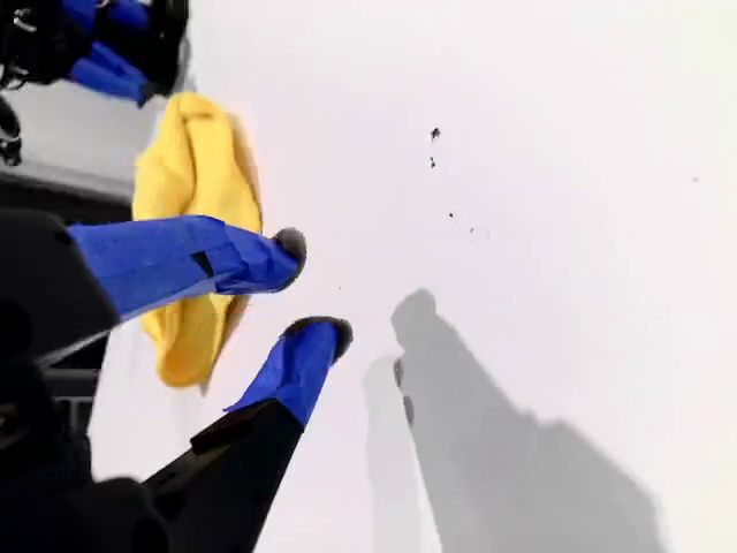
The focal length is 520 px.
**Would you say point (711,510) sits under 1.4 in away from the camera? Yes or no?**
no

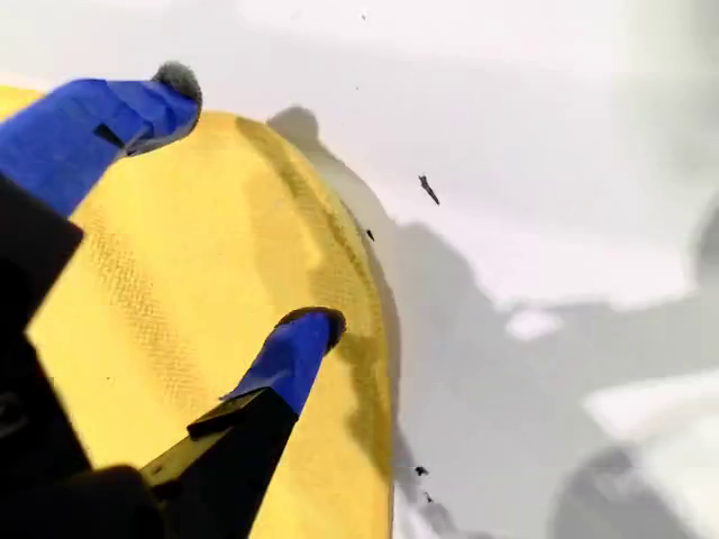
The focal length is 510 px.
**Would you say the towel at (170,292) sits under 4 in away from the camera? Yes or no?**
no

